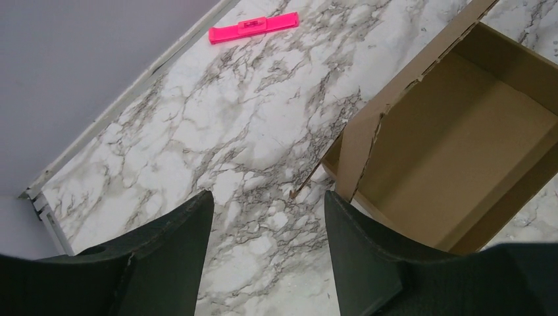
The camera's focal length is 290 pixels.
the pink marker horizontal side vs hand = left
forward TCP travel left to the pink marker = 0.40 m
